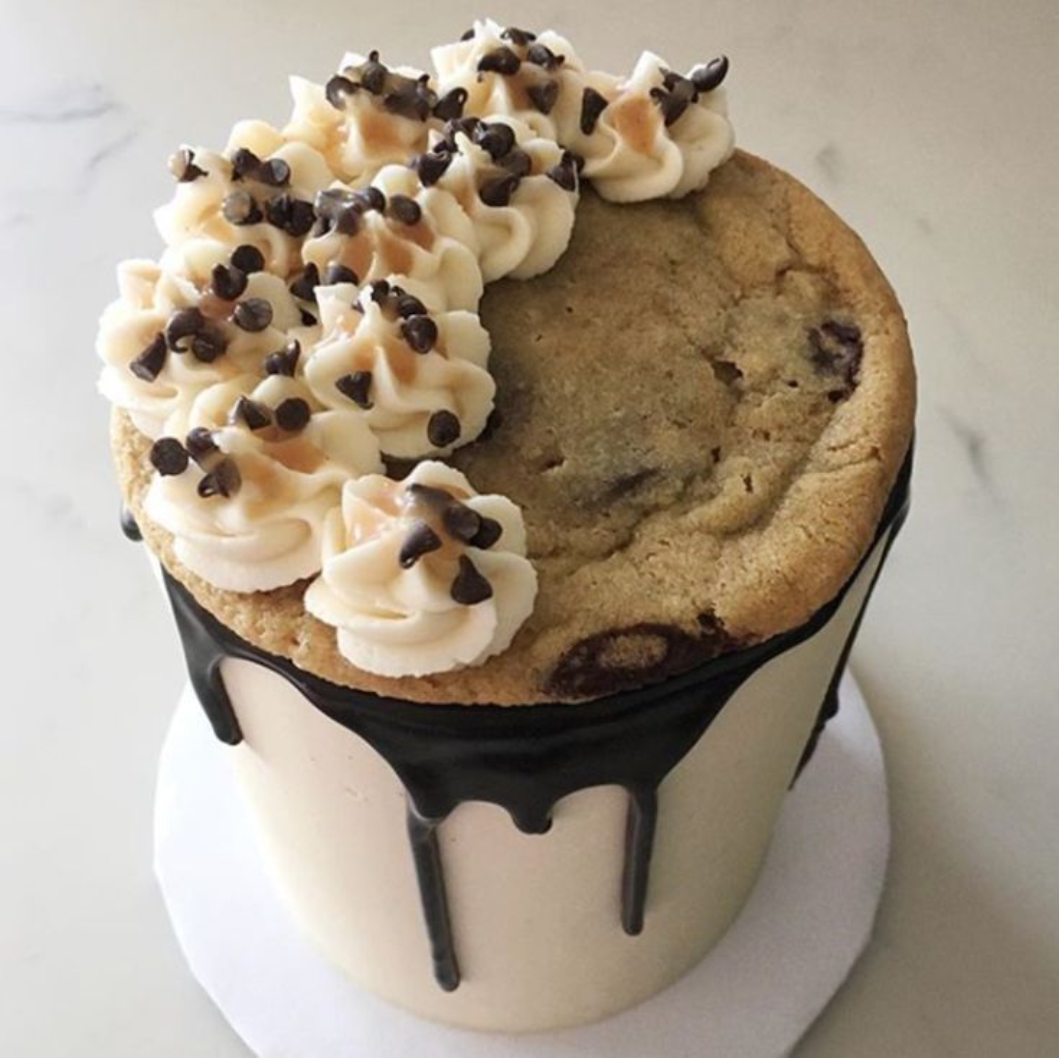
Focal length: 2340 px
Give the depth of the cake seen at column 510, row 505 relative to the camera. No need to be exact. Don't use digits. four hundred thirty-seven millimetres
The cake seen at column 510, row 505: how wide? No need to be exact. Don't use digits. one hundred fifty-three millimetres
